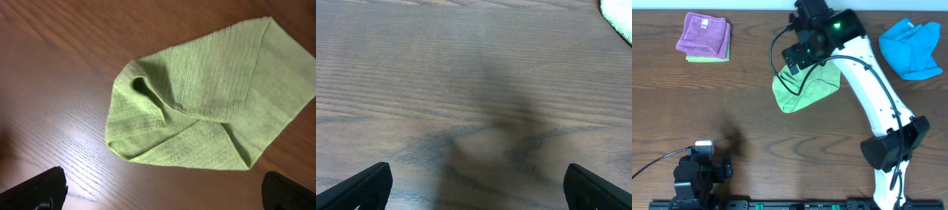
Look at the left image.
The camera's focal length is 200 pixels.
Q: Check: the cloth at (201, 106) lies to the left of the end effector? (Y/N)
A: N
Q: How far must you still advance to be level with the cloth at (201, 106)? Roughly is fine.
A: Approx. 21 cm
